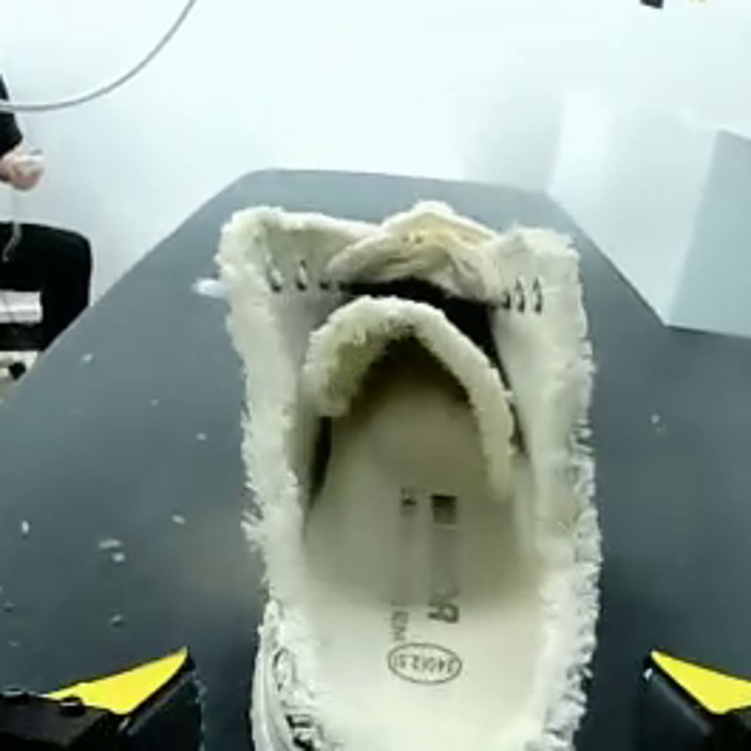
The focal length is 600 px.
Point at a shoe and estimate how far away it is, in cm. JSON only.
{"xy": [361, 726], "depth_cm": 10.4}
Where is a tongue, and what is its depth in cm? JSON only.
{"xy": [369, 324], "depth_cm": 14.4}
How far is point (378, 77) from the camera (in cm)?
130.2
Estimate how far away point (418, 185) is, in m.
0.628
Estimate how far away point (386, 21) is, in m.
1.206
